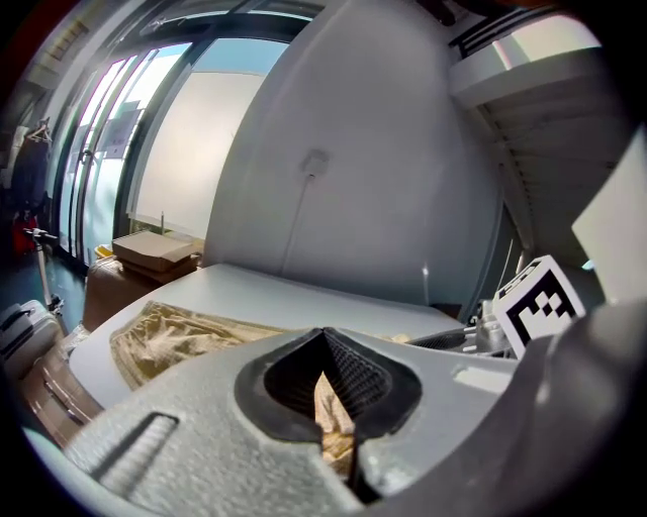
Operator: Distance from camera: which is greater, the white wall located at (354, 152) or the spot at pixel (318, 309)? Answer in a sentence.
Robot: Comparing the white wall located at (354, 152) with the spot at pixel (318, 309), the object at greater depth is the white wall located at (354, 152).
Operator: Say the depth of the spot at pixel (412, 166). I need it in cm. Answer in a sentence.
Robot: Looking through the camera, the spot at pixel (412, 166) is about 70.3 cm away.
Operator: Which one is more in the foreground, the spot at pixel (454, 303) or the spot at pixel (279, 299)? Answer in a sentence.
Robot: Between the spot at pixel (454, 303) and the spot at pixel (279, 299), the one that comes first in depth is the spot at pixel (279, 299).
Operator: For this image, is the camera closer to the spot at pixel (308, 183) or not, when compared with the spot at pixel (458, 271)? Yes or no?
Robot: yes
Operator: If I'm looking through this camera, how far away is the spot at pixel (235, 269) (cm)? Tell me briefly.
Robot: The depth of the spot at pixel (235, 269) is 56.4 cm.
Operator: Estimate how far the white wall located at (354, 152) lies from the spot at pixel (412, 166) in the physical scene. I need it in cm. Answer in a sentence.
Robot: The distance from the spot at pixel (412, 166) to the white wall located at (354, 152) is 36.3 cm.
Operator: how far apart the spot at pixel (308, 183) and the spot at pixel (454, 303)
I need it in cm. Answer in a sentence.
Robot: The distance of the spot at pixel (308, 183) from the spot at pixel (454, 303) is about 155.3 cm.
